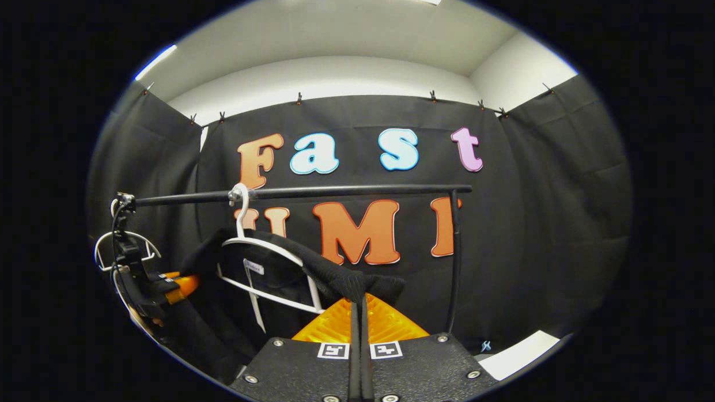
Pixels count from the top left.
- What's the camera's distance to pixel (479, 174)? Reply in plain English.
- The depth is 35.0 inches.
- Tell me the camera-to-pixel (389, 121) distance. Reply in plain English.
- I'd estimate 37.0 inches.
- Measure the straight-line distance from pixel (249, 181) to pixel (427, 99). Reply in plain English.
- I'd say 48.9 inches.
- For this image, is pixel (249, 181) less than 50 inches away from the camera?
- Yes.
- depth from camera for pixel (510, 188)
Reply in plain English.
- Somewhere near 34.8 inches.
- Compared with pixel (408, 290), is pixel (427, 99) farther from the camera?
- Yes.
